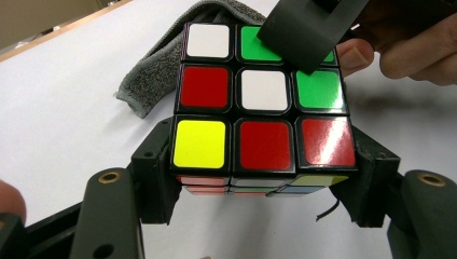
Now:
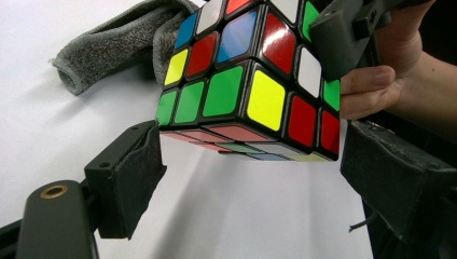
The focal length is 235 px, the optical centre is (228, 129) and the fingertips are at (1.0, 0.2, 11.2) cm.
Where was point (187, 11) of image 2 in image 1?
[226, 10]
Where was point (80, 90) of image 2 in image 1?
[144, 113]
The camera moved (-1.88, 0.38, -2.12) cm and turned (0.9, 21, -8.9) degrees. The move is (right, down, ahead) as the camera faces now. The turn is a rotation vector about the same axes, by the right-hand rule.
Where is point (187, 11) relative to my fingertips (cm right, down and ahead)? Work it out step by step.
Match in image 1: (226, 10)
Lens distortion: small
Without the rotation = (226, 10) rotated by (-0.9, -21, 8.9) degrees = (156, 2)
Shift in x = 156 - 187 = -31 px
Pixels from centre = 156 - 228 = -72 px
Depth = (focal length · move right - pixels from centre · move ahead) / shift = (235 · (-1.88) - (-72) · (-2.12)) / (-31) = (-441.8 - 152.64) / (-31) = -594.44 / (-31) = 19.2 cm
Right of the camera = (x - centre x) · depth / focal length = (187 - 228) · 19.2 / 235 = -3.3 cm
Down from the camera = (y - centre y) · depth / focal length = (11 - 129) · 19.2 / 235 = -9.6 cm
Offset = (right, down, depth) - fingertips = (-3.3, -9.6, 19.2) - (1.0, 0.2, 11.2) = (-4.3, -9.8, 8.0) cm
Between the fingers? no
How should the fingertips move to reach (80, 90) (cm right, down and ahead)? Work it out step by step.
Match in image 1: (144, 113)
Lens distortion: small
Without the rotation = (144, 113) rotated by (-0.9, -21, 8.9) degrees = (31, 90)
Shift in x = 31 - 80 = -49 px
Pixels from centre = 31 - 228 = -197 px
Depth = (focal length · move right - pixels from centre · move ahead) / shift = (235 · (-1.88) - (-197) · (-2.12)) / (-49) = (-441.8 - 417.64) / (-49) = -859.44 / (-49) = 17.5 cm
Right of the camera = (x - centre x) · depth / focal length = (80 - 228) · 17.5 / 235 = -11.0 cm
Down from the camera = (y - centre y) · depth / focal length = (90 - 129) · 17.5 / 235 = -2.9 cm
Offset = (right, down, depth) - fingertips = (-11.0, -2.9, 17.5) - (1.0, 0.2, 11.2) = (-12.0, -3.1, 6.3) cm
Between the fingers? no
